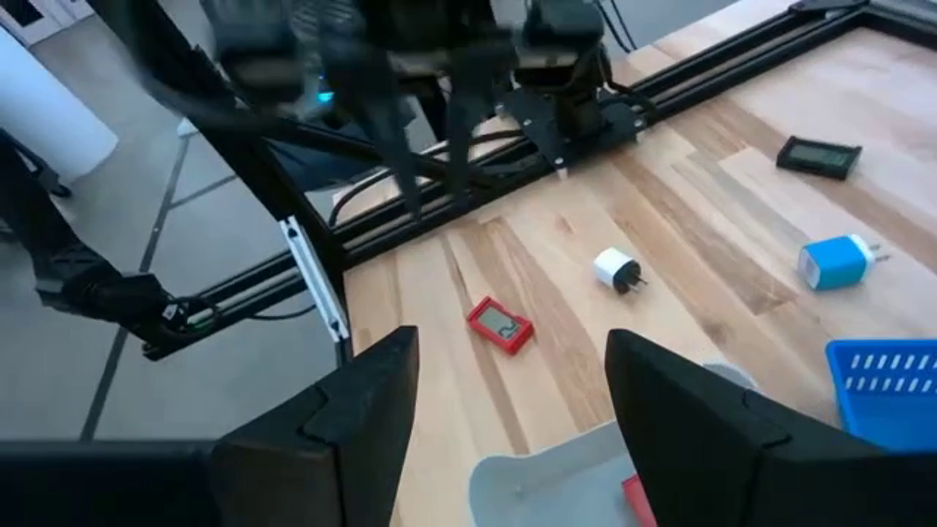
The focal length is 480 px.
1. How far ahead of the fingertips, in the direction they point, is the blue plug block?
roughly 10.3 inches
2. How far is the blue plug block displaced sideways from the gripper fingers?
11.3 inches right
